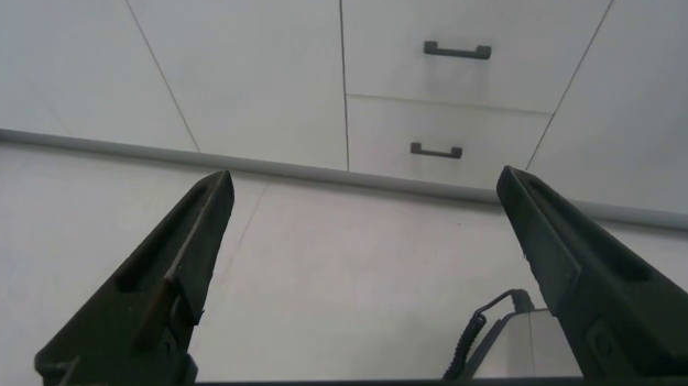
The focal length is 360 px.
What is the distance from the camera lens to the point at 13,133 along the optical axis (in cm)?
105.7

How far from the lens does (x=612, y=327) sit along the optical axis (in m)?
0.076

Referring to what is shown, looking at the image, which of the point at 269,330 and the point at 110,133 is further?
the point at 110,133

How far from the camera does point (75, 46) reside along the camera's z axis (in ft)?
2.415

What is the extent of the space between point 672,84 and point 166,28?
86.4 cm

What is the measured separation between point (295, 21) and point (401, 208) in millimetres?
499

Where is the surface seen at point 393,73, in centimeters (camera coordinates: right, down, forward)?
(8.7, -21.3, 64.1)

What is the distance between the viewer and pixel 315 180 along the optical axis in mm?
965

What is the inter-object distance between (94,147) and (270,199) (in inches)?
22.37

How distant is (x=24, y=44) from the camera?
2.489ft

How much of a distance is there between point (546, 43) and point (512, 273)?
18.94 inches

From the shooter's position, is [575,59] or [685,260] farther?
[685,260]

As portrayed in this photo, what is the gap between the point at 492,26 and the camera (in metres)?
0.552

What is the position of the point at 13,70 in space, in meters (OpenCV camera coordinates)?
(-0.771, -0.285, 0.825)

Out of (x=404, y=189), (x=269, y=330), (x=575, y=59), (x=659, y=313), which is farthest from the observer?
(x=404, y=189)

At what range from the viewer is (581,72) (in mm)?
578

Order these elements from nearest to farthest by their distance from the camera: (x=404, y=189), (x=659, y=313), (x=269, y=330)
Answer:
(x=659, y=313), (x=269, y=330), (x=404, y=189)

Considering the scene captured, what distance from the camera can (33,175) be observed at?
100.6 centimetres

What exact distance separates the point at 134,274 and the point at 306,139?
736mm

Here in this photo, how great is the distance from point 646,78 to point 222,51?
0.721m

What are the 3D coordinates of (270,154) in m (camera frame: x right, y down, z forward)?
(-0.178, -0.092, 0.859)

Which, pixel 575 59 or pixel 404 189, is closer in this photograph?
pixel 575 59

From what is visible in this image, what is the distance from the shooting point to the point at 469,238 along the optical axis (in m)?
0.856
